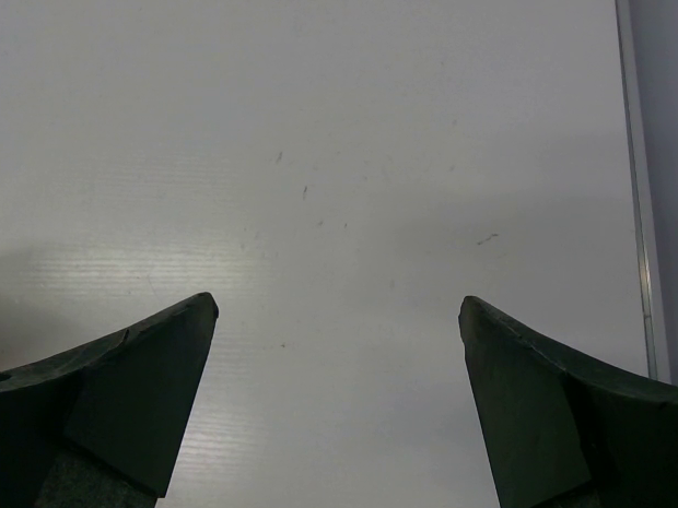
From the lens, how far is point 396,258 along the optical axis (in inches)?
13.29

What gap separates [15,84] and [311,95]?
0.252 metres

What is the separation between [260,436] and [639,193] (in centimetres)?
35.9

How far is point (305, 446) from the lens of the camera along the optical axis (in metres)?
0.318

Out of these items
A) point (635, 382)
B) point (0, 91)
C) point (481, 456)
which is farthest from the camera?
point (0, 91)

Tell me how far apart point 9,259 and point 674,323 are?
1.745ft

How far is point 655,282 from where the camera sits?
33.1cm

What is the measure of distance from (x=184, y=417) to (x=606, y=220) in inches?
13.53

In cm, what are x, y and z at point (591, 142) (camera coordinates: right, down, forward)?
(20.9, -9.3, 34.7)

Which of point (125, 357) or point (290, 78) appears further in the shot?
point (290, 78)

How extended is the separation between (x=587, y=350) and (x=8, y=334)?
1.470ft

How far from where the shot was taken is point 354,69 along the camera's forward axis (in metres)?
0.362

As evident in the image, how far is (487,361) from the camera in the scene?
118 millimetres

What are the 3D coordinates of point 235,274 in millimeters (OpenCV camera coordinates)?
(-81, 16, 339)

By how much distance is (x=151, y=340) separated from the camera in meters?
0.106

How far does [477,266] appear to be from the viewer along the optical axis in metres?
0.335

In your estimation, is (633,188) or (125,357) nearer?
(125,357)

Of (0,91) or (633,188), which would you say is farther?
(0,91)

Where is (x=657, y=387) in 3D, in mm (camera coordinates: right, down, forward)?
(56, 23, 73)

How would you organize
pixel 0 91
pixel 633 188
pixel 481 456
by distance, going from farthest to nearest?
pixel 0 91 → pixel 633 188 → pixel 481 456

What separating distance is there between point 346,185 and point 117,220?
0.186 meters

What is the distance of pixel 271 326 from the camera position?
0.332 metres

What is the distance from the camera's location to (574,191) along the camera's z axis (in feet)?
1.121
